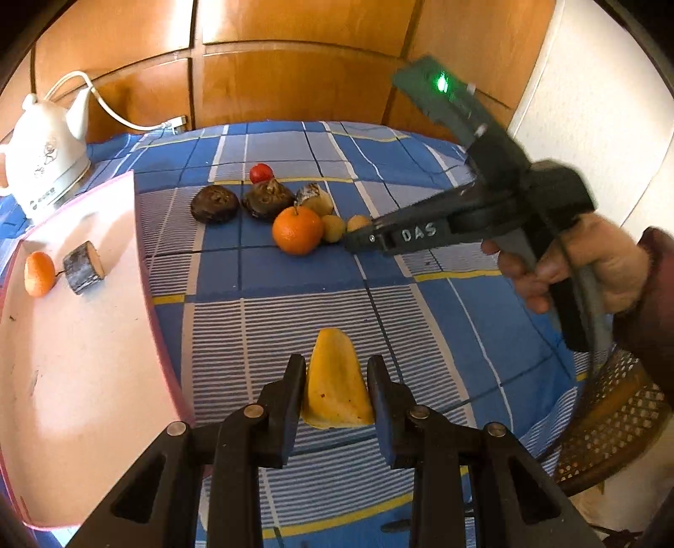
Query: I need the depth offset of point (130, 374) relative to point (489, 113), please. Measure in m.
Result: By about 0.039 metres.
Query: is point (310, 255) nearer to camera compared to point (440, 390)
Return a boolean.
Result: False
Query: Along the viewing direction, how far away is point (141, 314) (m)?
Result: 0.143 metres from the camera.
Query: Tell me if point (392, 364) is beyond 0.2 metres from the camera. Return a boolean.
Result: False
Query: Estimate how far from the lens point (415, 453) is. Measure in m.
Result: It's roughly 0.065 metres from the lens.
